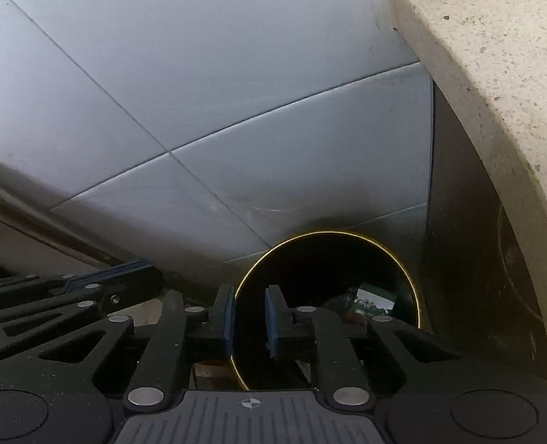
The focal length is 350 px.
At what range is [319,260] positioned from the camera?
1.492 ft

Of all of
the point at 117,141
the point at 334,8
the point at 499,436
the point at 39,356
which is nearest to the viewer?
the point at 499,436

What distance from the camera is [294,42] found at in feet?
0.67

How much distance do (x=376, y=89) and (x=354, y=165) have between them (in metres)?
0.10

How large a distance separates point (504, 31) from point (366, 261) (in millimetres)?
334

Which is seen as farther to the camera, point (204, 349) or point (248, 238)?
point (248, 238)

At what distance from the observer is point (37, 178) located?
275 millimetres

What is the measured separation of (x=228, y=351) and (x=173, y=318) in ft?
0.06

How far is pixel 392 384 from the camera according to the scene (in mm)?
68

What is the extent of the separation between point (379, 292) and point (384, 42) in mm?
319

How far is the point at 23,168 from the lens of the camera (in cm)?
25.9

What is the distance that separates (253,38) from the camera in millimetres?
198

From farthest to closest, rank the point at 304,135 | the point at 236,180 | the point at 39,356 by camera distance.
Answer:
the point at 236,180
the point at 304,135
the point at 39,356

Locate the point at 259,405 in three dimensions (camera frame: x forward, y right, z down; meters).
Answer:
(0.055, -0.002, 0.032)

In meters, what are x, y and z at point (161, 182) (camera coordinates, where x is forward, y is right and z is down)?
(0.316, -0.105, -0.038)

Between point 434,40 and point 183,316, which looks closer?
point 183,316

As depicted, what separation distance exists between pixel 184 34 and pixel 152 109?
6.9 centimetres

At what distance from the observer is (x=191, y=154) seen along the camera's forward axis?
0.29 m

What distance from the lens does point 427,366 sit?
65mm

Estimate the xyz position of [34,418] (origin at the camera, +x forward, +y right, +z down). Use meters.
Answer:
(0.042, -0.040, 0.034)

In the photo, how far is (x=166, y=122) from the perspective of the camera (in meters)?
0.25

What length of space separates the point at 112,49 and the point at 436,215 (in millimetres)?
386

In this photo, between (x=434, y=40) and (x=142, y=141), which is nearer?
(x=434, y=40)
